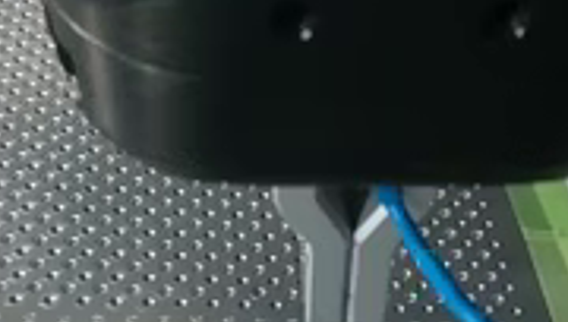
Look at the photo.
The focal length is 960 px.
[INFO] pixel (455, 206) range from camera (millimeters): 693
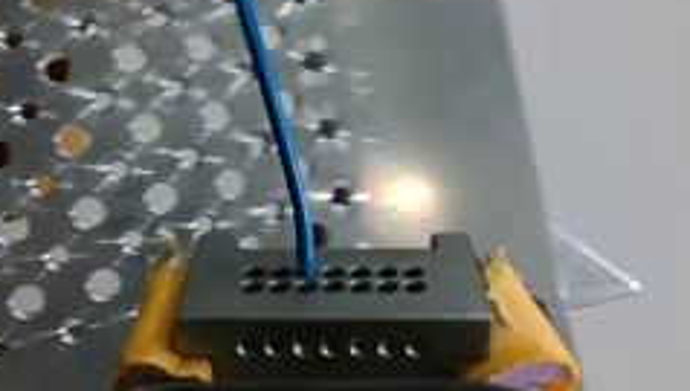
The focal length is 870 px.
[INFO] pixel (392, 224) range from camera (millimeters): 257
